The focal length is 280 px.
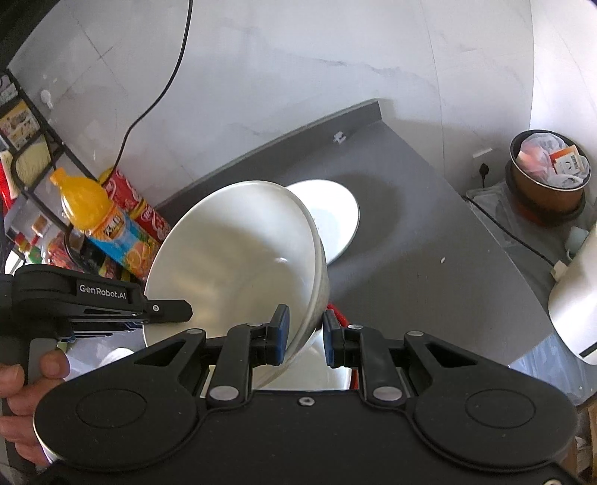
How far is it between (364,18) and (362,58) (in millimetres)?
85

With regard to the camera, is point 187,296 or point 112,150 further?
point 112,150

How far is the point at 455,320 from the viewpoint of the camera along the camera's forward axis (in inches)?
10.35

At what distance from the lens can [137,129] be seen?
0.421 m

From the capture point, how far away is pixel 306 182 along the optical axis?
0.430 meters

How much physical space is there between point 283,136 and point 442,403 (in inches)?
21.30

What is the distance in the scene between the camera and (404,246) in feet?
1.118

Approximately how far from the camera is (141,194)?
0.523 meters

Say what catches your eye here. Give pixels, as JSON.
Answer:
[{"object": "full waste bin", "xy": [548, 175]}, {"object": "white appliance", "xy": [574, 299]}, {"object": "black wire rack", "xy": [33, 160]}]

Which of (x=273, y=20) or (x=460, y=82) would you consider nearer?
(x=273, y=20)

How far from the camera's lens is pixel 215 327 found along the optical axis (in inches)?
7.70

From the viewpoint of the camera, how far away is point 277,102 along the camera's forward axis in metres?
0.466

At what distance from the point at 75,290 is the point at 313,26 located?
0.502m

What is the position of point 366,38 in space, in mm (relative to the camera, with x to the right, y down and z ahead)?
(111, -389, 400)

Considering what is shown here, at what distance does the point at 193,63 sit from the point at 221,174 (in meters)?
0.236

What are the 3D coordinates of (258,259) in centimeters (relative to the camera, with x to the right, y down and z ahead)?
(-3.7, 1.0, 20.5)

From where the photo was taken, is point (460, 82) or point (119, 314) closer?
point (119, 314)

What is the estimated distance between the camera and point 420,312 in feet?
0.931
